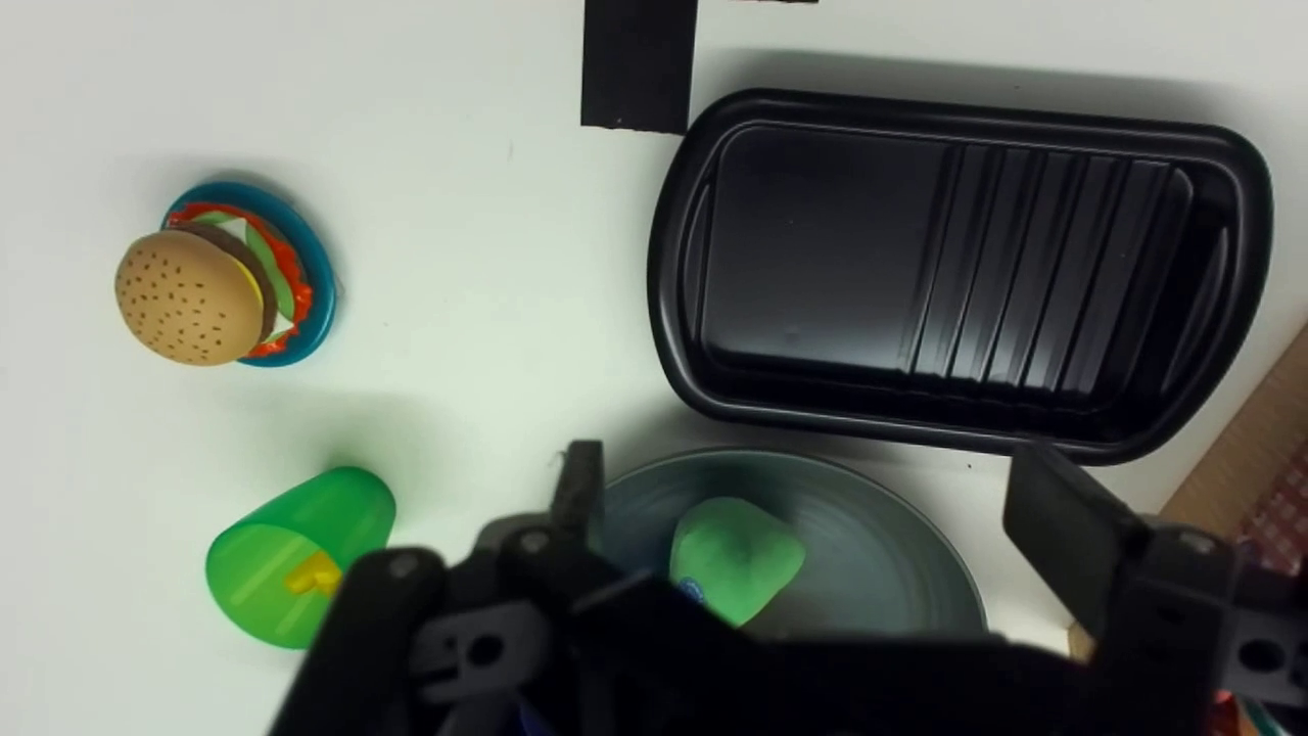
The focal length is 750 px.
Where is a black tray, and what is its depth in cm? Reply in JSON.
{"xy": [818, 245], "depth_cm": 35.4}
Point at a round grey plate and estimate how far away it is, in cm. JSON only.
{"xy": [880, 557], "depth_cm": 41.0}
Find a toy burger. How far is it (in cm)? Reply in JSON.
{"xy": [204, 286], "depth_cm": 33.9}
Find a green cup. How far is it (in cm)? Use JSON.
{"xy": [297, 561], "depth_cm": 41.9}
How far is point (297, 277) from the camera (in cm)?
37.7
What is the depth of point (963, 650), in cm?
9.4
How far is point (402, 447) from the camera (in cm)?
43.4
